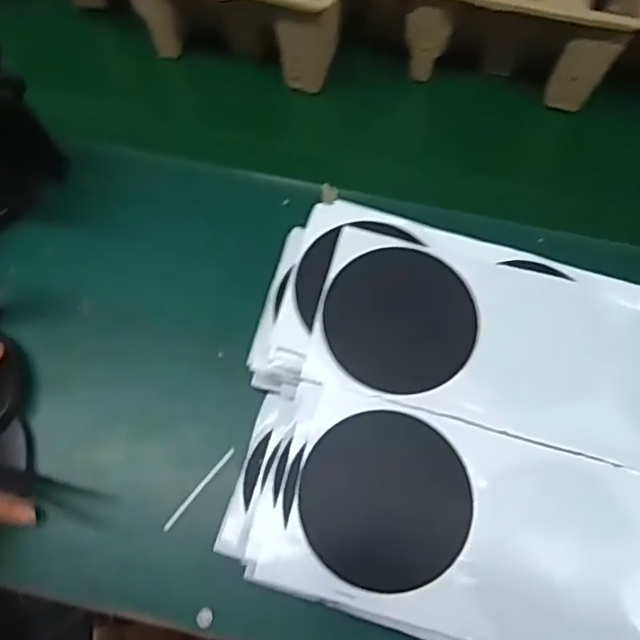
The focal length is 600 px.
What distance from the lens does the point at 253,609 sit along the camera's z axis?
0.399m

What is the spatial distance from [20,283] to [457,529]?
371 millimetres

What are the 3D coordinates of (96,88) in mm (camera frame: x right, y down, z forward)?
(-235, -243, 634)

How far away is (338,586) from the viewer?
322mm

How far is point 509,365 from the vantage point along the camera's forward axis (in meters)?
0.362

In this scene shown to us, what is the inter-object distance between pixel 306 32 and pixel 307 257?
22.3 cm

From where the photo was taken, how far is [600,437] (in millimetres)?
347

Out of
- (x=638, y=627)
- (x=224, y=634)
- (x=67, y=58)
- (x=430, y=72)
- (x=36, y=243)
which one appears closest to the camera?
(x=638, y=627)

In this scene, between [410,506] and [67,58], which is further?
[67,58]

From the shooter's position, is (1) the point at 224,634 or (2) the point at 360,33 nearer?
(1) the point at 224,634

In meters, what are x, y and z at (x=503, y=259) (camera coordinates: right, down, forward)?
(0.117, -0.039, 0.386)

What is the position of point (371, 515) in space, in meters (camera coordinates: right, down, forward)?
(0.029, 0.109, 0.335)

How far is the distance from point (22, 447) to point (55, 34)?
1.415ft

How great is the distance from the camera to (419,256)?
39.0 cm

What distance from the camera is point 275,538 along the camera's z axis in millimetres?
330

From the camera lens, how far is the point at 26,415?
0.440 metres

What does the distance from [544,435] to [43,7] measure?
2.043ft

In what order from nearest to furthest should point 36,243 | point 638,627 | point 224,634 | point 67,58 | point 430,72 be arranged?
point 638,627 < point 224,634 < point 36,243 < point 430,72 < point 67,58

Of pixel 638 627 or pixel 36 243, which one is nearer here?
pixel 638 627

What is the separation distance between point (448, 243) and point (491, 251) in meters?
0.028

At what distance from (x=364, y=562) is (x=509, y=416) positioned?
11.6 cm

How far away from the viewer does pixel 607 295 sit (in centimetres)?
38.0

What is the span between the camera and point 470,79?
0.557m
